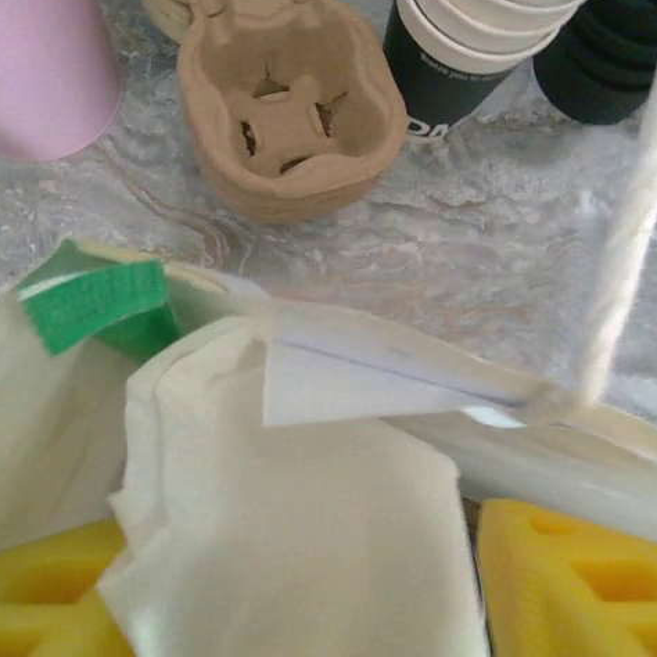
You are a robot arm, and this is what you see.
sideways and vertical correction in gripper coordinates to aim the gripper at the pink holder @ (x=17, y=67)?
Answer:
Go 15.1 centimeters to the left and 7.2 centimeters up.
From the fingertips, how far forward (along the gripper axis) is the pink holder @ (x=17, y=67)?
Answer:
That'd be 20.7 centimeters.
